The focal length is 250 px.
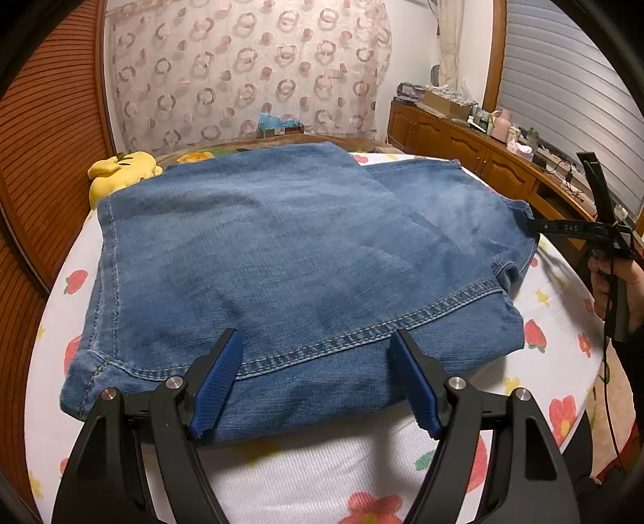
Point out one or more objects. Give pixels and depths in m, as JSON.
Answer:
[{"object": "flowered sheet", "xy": [322, 476], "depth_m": 0.094}, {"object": "pants", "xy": [282, 258], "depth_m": 0.153}]

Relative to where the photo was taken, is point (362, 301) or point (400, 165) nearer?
point (362, 301)

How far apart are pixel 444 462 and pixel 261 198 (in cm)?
19.2

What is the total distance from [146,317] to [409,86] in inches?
92.44

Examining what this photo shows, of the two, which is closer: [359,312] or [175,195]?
[359,312]

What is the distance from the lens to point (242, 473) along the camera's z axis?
91mm

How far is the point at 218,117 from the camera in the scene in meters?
1.58

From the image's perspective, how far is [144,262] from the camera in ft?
0.47

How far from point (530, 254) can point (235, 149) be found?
50.92 inches

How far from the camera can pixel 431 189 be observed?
11.51 inches

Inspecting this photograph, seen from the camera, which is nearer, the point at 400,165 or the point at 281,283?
the point at 281,283

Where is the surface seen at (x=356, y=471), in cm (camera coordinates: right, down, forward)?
(2.1, 10.2, 9.7)

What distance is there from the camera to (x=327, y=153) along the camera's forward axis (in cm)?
25.5

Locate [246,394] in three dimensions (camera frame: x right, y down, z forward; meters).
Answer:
(-0.030, 0.052, 0.094)

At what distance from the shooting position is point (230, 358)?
0.10 meters

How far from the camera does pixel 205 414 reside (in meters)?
0.07

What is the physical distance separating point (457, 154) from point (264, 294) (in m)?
1.75

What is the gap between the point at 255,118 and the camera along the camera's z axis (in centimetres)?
168.3
